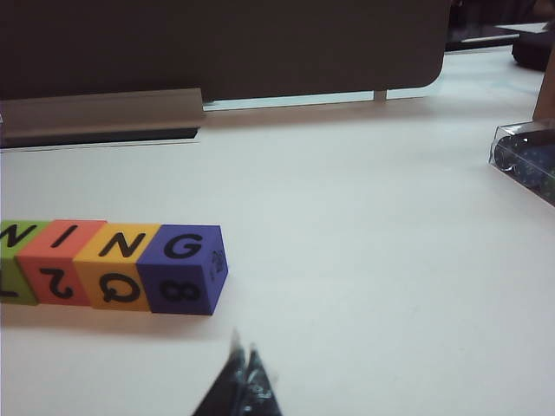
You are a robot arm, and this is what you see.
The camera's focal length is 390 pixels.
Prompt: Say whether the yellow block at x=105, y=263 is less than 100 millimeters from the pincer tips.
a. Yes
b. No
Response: b

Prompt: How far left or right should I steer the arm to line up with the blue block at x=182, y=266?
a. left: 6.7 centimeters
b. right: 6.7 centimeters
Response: a

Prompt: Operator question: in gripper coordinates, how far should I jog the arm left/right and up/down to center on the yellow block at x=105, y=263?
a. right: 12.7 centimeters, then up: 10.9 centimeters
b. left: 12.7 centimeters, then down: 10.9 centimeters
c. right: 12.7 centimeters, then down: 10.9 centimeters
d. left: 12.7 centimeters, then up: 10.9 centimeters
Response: b

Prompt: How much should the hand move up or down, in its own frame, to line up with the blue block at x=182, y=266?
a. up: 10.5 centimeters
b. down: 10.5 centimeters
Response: b

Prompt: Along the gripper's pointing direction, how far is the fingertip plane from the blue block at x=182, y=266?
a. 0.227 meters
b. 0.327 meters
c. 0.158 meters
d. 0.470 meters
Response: c

